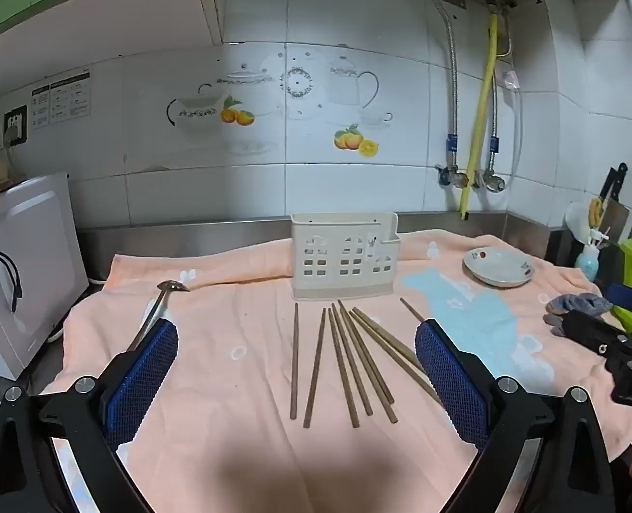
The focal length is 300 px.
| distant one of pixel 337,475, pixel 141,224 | pixel 141,224 |
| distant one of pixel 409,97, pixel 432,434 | pixel 409,97 |
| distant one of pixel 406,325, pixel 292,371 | pixel 406,325 |
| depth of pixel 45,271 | 32.5 cm |
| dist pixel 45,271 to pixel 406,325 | 59.5 cm |
